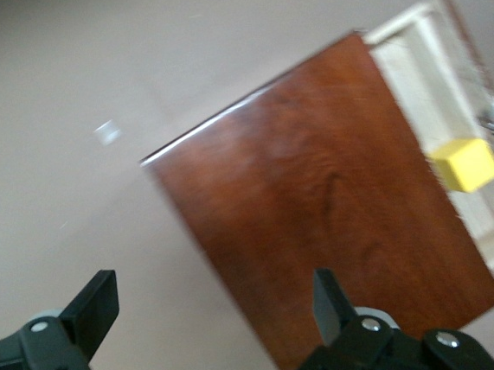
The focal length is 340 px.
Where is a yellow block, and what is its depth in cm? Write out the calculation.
Position in the image: (464, 162)
Opposite edges: (453, 140), (479, 187)
Apparent size = sqrt((479 - 453)^2 + (187 - 140)^2) = 54 px
True size ≈ 6.8 cm
Distance from the camera = focal length * true size / apparent size = 340 * 6.8 / 54 = 42.8 cm
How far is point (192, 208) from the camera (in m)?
0.335
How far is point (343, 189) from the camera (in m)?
0.343
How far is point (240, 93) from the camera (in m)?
0.536
